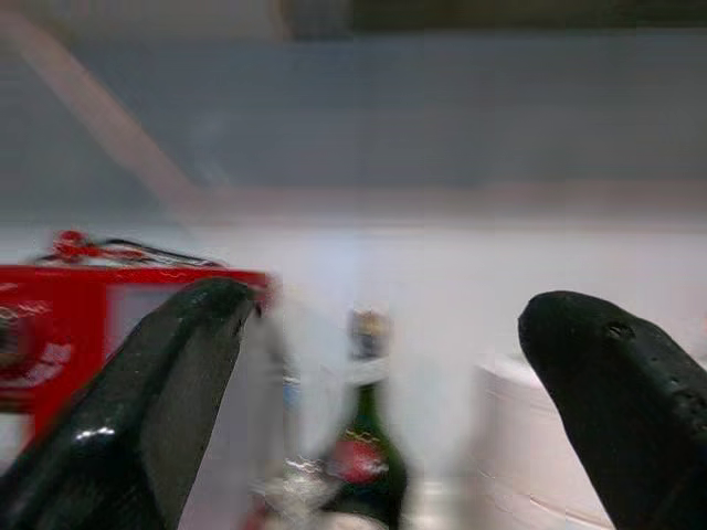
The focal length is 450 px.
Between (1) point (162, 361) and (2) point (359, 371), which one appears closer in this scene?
(1) point (162, 361)

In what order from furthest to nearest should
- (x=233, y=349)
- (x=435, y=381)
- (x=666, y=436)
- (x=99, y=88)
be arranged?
1. (x=99, y=88)
2. (x=435, y=381)
3. (x=233, y=349)
4. (x=666, y=436)

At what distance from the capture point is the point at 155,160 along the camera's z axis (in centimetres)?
56.8

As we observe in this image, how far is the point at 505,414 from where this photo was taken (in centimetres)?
29.6

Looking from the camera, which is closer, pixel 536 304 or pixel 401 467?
pixel 536 304

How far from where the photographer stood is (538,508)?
0.266 meters

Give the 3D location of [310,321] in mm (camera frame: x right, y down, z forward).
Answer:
(-47, 75, 518)

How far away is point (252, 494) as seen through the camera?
37.8 centimetres

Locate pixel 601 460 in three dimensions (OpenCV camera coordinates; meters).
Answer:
(0.043, 0.035, 0.075)

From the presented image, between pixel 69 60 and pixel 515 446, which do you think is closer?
pixel 515 446

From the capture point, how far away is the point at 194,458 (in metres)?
0.075

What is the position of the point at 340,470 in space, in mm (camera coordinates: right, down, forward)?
(-9, 187, 388)

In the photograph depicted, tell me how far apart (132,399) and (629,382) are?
71 millimetres

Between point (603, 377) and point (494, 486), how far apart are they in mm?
272

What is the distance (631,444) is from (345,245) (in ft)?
1.517

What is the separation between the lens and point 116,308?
312mm

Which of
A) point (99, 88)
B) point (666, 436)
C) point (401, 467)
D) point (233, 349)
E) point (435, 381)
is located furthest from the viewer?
point (99, 88)

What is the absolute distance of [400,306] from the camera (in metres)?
0.509

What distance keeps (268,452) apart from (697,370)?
394 mm

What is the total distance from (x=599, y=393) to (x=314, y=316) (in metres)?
0.454

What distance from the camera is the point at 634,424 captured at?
0.218 ft

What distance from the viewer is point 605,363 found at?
2.84 inches
